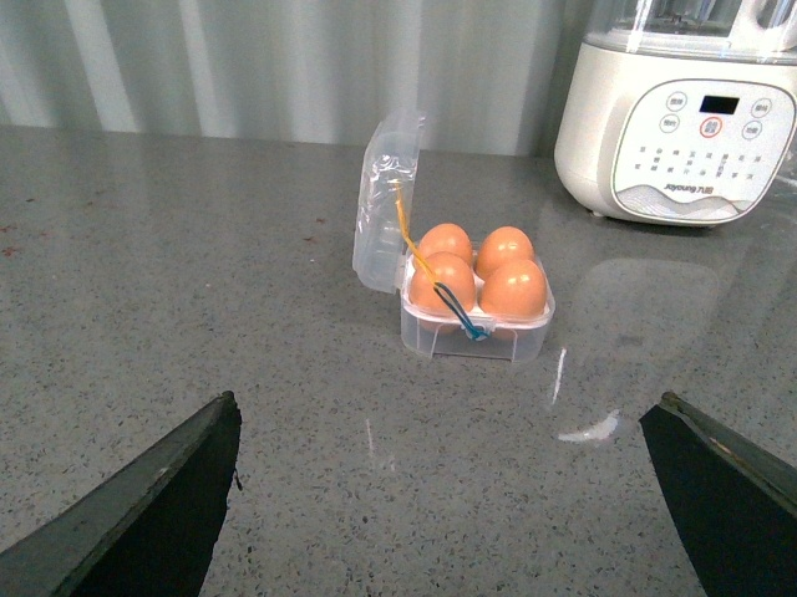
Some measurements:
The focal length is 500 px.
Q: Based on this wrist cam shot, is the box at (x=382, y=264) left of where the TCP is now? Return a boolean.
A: True
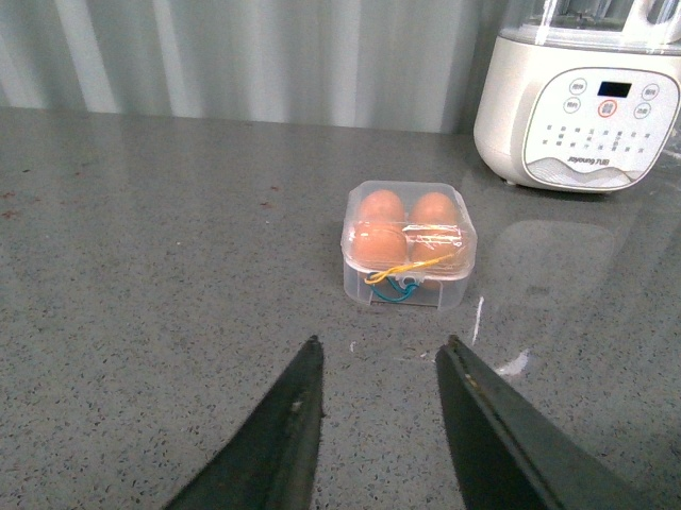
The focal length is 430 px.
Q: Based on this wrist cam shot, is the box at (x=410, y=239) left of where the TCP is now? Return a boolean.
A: False
